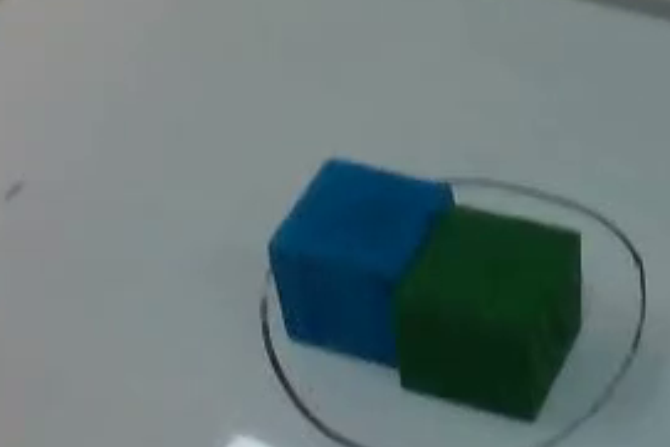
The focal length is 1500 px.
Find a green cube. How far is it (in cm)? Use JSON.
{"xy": [488, 295], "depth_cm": 48.1}
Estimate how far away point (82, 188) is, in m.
0.609
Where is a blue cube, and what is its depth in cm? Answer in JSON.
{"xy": [347, 245], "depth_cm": 49.8}
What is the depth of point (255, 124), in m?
0.634
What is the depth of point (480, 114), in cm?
63.2
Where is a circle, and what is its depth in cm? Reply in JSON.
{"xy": [352, 401], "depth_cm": 51.8}
